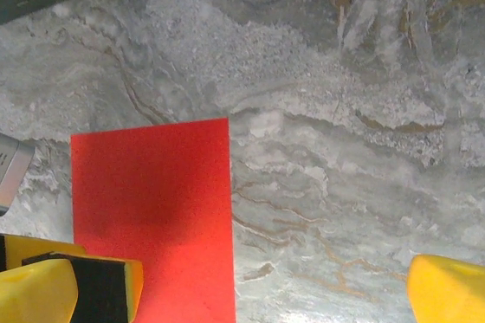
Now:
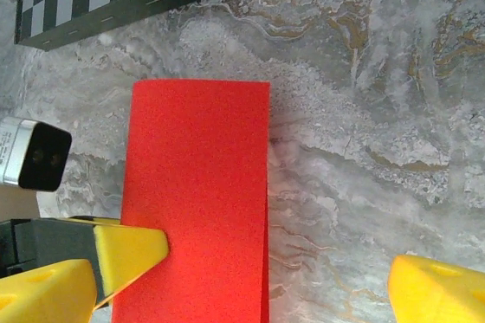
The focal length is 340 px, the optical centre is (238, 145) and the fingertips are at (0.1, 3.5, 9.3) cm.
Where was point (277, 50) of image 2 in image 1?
[256, 13]
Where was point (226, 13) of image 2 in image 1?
out of view
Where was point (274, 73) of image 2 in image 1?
[253, 37]
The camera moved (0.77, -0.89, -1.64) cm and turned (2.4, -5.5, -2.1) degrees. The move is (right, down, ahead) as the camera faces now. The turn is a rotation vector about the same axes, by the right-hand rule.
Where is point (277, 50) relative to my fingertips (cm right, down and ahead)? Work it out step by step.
Match in image 1: (256, 13)
Lens distortion: small
Corrected for the turn = (256, 13) rotated by (-2.4, 5.5, 2.1) degrees = (293, 29)
Shift in y = 29 - 50 = -21 px
Pixels from centre = 29 - 145 = -116 px
Depth = (focal length · move down - pixels from centre · move ahead) / shift = (340 · (-0.89) - (-116) · (-1.64)) / (-21) = (-302.6 - 190.24) / (-21) = -492.84 / (-21) = 23.5 cm
Right of the camera = (x - centre x) · depth / focal length = (277 - 238) · 23.5 / 340 = 2.7 cm
Down from the camera = (y - centre y) · depth / focal length = (50 - 145) · 23.5 / 340 = -6.6 cm
Offset = (right, down, depth) - fingertips = (2.7, -6.6, 23.5) - (0.1, 3.5, 9.3) = (2.6, -10.1, 14.2) cm
Would closing now pinch that exact spot? no
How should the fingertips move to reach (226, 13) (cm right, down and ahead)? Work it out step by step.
Match in image 1: out of view, so can't triangulate
Estimated depth ≈ 26.0 cm
Right of the camera = (x - centre x) · depth / focal length = (226 - 238) · 26.0 / 340 = -0.9 cm
Down from the camera = (y - centre y) · depth / focal length = (13 - 145) · 26.0 / 340 = -10.1 cm
Offset = (right, down, depth) - fingertips = (-0.9, -10.1, 26.0) - (0.1, 3.5, 9.3) = (-1.0, -13.6, 16.7) cm
Would closing now pinch that exact spot? no
